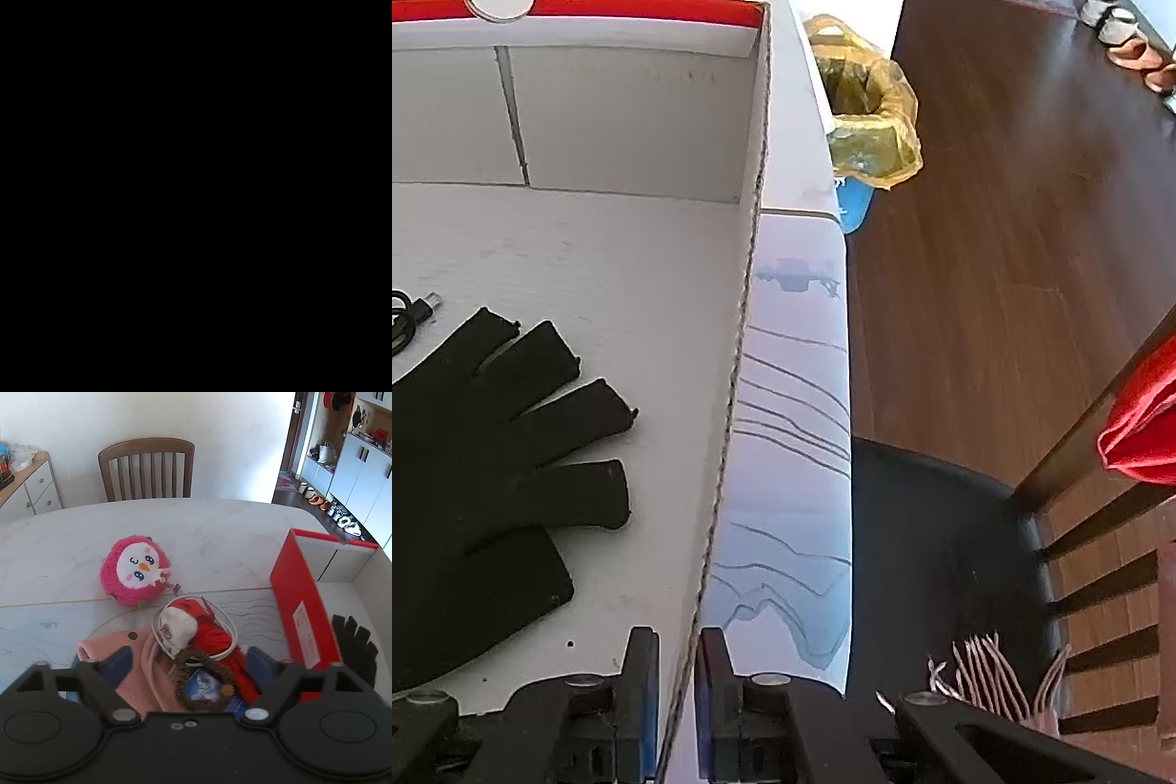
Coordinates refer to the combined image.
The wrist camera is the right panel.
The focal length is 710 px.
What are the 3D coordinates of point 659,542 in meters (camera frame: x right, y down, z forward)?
(-0.041, 0.050, 0.230)

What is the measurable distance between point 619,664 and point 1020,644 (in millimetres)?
440

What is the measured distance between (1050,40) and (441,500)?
2.33 metres

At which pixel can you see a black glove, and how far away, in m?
[453, 506], 0.217 m

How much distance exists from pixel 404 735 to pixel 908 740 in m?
0.06

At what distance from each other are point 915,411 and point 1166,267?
2.683ft

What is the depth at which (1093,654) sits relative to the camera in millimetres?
519

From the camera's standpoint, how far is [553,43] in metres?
0.23

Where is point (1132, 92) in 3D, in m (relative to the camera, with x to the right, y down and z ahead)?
(1.108, -0.945, 1.894)

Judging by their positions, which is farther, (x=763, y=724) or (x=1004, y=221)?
(x=1004, y=221)

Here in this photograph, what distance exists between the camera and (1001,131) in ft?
5.32

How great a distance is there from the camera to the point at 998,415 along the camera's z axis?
1.17m

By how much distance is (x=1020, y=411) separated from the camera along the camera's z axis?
1.18 metres

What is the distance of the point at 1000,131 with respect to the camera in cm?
161.9

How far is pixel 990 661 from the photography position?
0.53 m

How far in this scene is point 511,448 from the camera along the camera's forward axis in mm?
233

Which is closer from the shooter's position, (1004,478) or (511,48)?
(511,48)

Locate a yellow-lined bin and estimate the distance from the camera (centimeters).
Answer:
(872, 117), 110.1 centimeters
